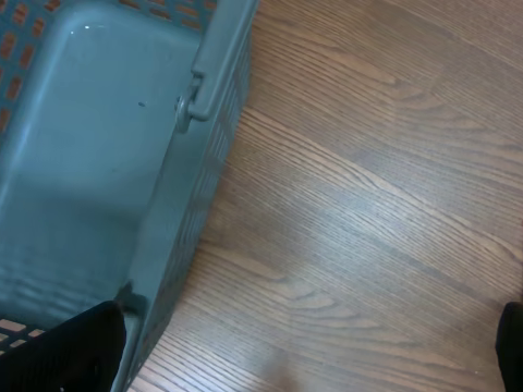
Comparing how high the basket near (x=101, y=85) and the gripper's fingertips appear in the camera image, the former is higher.
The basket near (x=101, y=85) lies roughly 16.9 inches from the fingertips.
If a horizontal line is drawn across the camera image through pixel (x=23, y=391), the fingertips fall above it.
